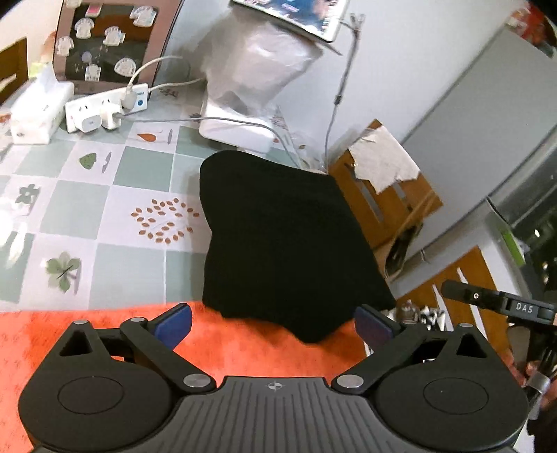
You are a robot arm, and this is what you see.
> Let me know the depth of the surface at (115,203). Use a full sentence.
The depth at the surface at (115,203) is 285 millimeters.
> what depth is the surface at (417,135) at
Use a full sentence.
The surface at (417,135) appears at a camera distance of 956 millimeters.
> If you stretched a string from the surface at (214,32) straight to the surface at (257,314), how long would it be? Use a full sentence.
Measured in 3D, the distance from the surface at (214,32) to the surface at (257,314) is 477 millimeters.
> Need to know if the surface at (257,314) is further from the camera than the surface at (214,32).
No.
